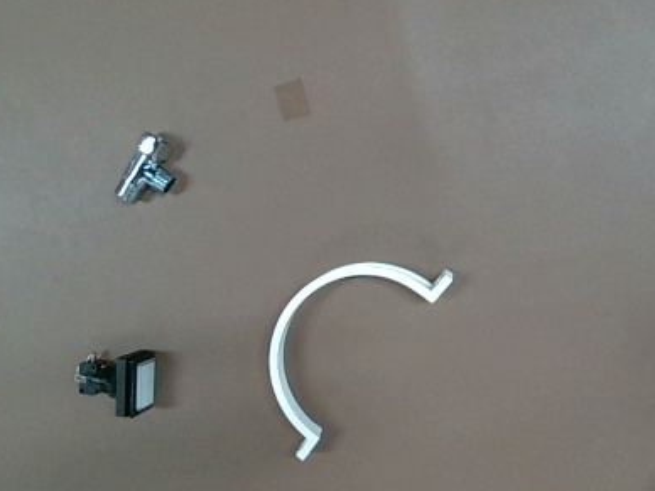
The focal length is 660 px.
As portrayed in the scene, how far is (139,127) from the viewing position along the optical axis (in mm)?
556

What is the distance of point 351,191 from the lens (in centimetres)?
53.9

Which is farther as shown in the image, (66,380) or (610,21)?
(66,380)

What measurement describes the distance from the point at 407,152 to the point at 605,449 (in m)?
0.30

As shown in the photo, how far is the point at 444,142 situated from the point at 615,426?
0.28m

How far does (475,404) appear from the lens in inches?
21.20

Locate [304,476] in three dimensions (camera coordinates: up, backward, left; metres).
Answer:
(-0.199, -0.560, 0.019)

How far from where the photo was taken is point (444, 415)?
542mm

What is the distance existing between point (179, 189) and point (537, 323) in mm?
316

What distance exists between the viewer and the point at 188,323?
0.56 metres

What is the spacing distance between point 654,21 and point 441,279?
0.872 feet

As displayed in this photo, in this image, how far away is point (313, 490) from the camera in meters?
0.56

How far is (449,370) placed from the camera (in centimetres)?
53.9

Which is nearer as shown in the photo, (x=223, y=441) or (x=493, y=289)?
(x=493, y=289)

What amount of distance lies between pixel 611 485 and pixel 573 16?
391 millimetres

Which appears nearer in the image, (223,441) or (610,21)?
(610,21)

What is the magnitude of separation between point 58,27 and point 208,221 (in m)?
0.20

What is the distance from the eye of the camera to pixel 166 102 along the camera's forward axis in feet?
1.81

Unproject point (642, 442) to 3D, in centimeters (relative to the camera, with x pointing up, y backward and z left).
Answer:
(-16.7, -52.4, -26.6)

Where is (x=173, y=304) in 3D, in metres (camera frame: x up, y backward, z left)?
(-0.050, -0.563, 0.129)

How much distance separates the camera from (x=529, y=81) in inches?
20.29
